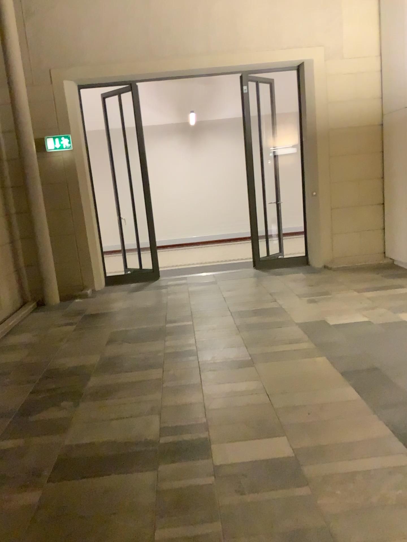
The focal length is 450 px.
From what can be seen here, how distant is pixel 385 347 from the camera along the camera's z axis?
12.5 ft

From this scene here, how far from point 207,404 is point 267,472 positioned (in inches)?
33.6

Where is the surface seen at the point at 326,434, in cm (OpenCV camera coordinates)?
(73, 99, 264)

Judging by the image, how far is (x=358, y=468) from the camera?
2311 millimetres

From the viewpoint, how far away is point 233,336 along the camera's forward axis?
4.41 m

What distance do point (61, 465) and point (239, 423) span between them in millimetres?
1084

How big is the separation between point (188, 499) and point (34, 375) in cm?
222

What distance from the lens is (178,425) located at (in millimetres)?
2887

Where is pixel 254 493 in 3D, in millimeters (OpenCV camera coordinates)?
(252, 1113, 2193)

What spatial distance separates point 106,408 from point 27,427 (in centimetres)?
52

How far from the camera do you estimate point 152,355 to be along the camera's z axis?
13.4 feet

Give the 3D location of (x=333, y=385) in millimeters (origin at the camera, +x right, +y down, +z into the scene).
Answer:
(937, 866, 3240)

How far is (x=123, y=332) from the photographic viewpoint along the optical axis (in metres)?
4.77

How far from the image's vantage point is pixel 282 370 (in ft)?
11.7

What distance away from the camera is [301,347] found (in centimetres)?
401

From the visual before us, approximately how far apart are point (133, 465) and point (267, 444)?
30.1 inches

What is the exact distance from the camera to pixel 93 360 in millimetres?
4098
